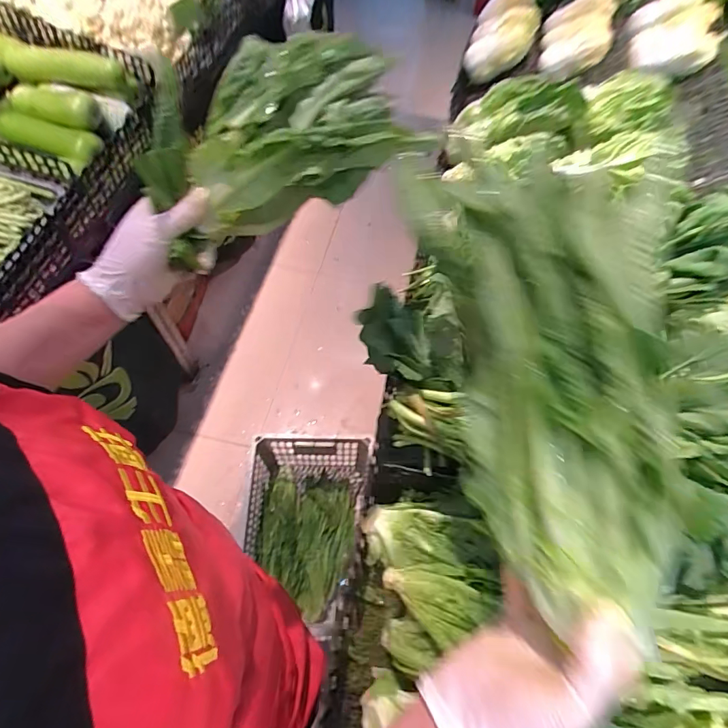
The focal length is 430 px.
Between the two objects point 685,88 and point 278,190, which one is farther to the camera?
point 685,88

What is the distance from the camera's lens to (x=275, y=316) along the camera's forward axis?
1651mm

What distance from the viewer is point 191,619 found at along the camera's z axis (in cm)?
25.6

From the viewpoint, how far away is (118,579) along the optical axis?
227mm

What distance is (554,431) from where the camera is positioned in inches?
10.37

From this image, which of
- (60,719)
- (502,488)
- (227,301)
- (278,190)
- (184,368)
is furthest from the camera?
(227,301)

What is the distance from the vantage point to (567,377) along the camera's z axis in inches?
9.89

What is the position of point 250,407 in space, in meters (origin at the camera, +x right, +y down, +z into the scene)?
(-0.386, 0.150, 1.467)

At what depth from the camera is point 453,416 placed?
0.522m

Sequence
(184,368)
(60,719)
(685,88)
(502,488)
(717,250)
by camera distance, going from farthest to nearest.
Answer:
(184,368)
(685,88)
(717,250)
(502,488)
(60,719)

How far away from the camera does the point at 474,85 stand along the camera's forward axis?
4.029ft

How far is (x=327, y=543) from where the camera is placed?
4.005ft

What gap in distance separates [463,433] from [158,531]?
34.1cm

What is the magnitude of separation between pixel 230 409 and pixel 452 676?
4.194 feet

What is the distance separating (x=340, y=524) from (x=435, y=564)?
2.516 feet

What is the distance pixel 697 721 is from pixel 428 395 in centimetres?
44.5

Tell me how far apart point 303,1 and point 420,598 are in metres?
1.447

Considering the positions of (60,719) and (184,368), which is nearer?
(60,719)

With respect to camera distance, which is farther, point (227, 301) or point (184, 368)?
point (227, 301)

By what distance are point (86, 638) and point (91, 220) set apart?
0.833 metres

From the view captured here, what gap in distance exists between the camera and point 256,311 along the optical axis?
162.9 centimetres

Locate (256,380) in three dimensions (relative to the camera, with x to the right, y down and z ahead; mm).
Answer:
(-377, 59, 1515)

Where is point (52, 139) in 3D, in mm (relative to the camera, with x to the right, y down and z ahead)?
(-581, -419, 801)
